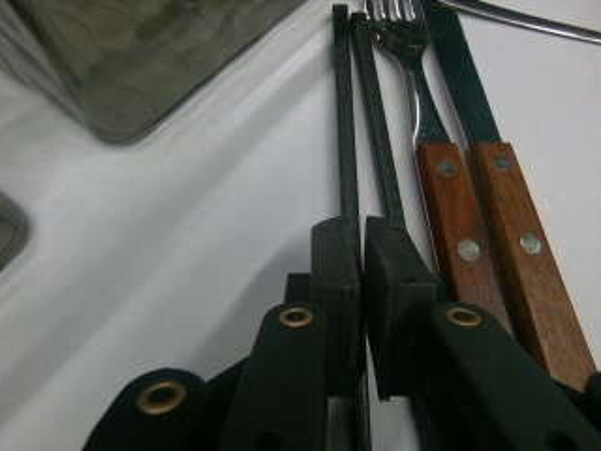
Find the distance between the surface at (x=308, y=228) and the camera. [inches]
5 in.

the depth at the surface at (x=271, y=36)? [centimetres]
16 cm.

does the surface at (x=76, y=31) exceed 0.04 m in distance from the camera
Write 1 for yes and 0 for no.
1

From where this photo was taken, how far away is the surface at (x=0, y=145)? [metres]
0.13 m.

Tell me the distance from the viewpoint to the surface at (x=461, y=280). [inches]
4 in.

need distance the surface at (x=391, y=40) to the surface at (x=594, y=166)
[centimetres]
8 cm.

